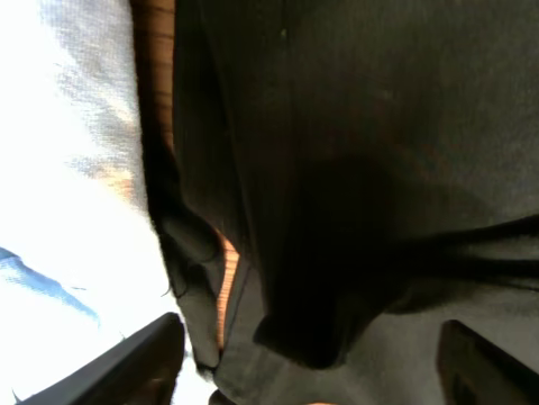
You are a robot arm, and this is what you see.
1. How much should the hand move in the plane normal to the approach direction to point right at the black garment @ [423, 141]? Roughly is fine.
3cm right, 4cm up
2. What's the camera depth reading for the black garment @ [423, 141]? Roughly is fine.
11cm
